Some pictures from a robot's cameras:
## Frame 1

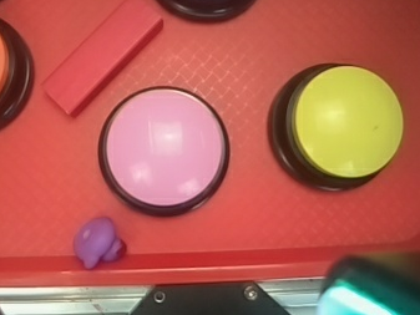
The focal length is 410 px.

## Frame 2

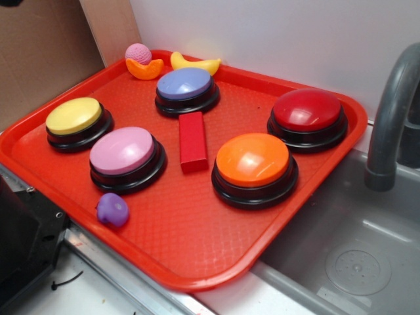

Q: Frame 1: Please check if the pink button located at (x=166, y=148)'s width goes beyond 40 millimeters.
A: Yes
